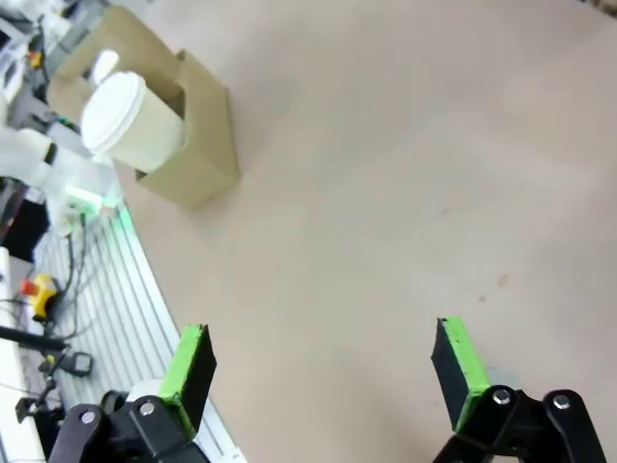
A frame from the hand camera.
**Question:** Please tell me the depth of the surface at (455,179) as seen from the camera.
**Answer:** About 340 mm.

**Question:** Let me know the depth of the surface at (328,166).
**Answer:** About 410 mm.

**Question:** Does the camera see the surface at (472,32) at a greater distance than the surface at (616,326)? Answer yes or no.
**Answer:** Yes.

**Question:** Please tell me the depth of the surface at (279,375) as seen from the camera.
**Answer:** About 359 mm.

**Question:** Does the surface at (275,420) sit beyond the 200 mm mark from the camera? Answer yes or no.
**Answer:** Yes.

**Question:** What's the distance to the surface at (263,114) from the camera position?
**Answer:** About 484 mm.

